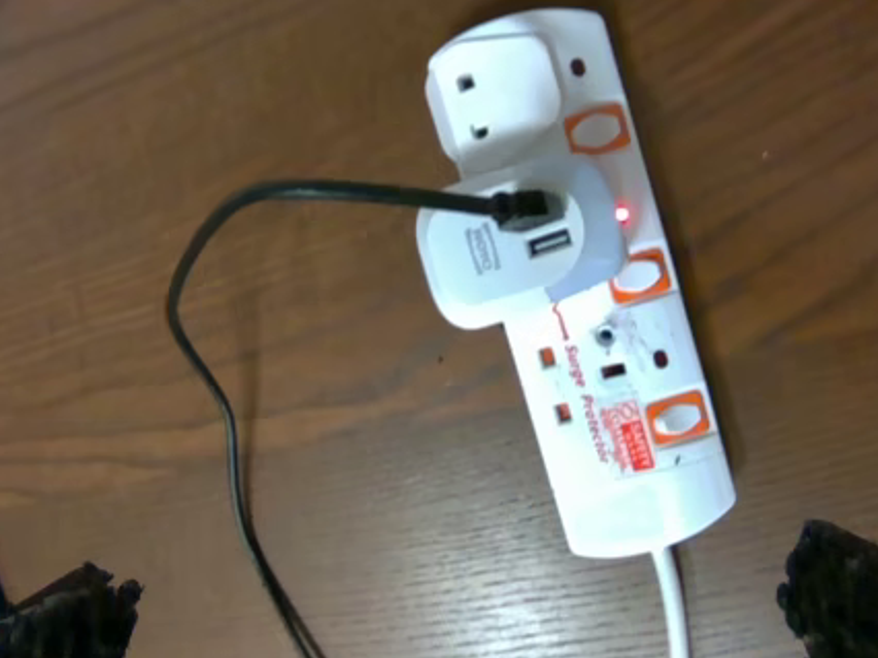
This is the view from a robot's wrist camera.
(1) Gripper aimed at the white adapter at [526, 93], within 3 cm? (Y/N)
Solution: N
(2) Depth reading at the white adapter at [526, 93]? Roughly is fine.
Solution: About 24 cm.
